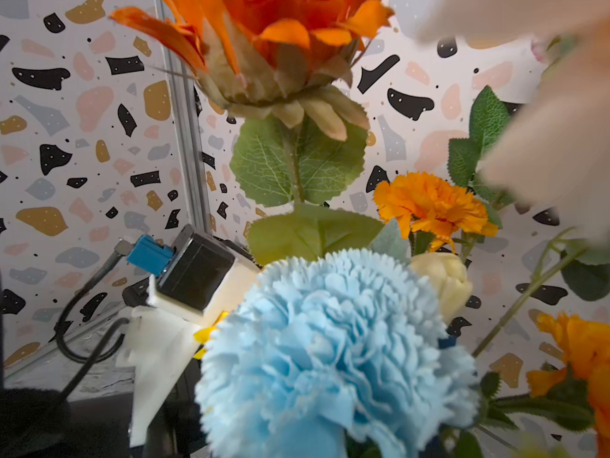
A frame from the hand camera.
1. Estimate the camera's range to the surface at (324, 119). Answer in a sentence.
Looking through the camera, the surface at (324, 119) is about 11.9 centimeters away.
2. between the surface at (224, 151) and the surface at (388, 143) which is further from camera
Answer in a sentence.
Seen from the camera, of the surface at (224, 151) and the surface at (388, 143) the further one is the surface at (224, 151).
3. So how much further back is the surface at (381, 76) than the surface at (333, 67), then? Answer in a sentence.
The surface at (381, 76) sits deeper in the scene than the surface at (333, 67), by 26.7 centimeters.
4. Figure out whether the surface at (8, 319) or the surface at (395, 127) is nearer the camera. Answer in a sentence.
When the surface at (395, 127) and the surface at (8, 319) are compared by distance to the camera, the closer is the surface at (395, 127).
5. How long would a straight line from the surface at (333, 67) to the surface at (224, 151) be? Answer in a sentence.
The surface at (333, 67) and the surface at (224, 151) are 53.3 centimeters apart.
